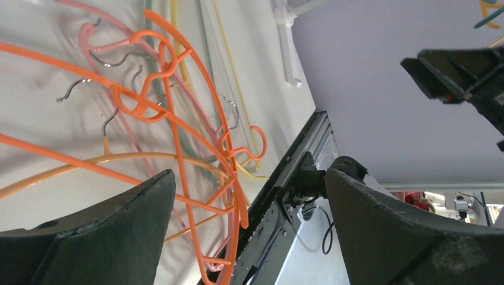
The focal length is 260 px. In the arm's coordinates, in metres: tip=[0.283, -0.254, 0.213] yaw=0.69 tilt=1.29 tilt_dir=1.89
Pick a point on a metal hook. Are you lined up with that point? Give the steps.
Metal hook: at (84, 80)
Where the gripper would land if it went straight down: (99, 187)
Error right in the image ~ -0.033 m
Error up in the image ~ 0.111 m
Image right, in the arm's axes = (cos(yaw), sin(yaw)) = (cos(0.69), sin(0.69)) = (0.771, 0.637)
Image up, in the arm's axes = (-sin(yaw), cos(yaw)) = (-0.637, 0.771)
Move = error right * image right + error up * image up = -0.033 * (0.771, 0.637) + 0.111 * (-0.637, 0.771) = (-0.096, 0.065) m
Goal = tip + move = (0.283, -0.254) + (-0.096, 0.065) = (0.187, -0.189) m
Length of the move = sqrt((-0.096)**2 + 0.065**2) = 0.116 m
Lined up (within 0.02 m)? 0.116 >= 0.02, so no
